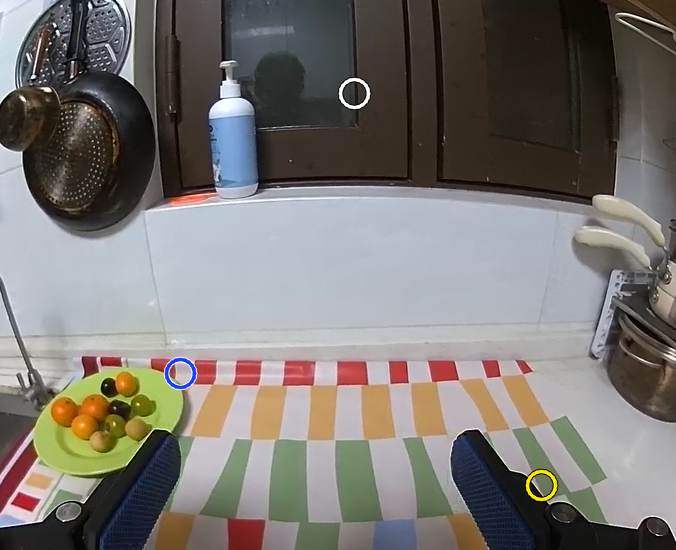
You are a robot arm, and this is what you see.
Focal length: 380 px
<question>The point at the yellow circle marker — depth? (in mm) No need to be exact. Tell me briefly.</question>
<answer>Looks like 314 millimeters.</answer>
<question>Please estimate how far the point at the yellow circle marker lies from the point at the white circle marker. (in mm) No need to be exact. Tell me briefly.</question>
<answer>Estimated: 549 millimeters.</answer>
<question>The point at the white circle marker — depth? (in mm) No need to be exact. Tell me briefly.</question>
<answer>It's 500 millimeters away.</answer>
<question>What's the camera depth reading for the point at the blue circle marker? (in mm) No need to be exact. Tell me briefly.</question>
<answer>507 millimeters or so.</answer>
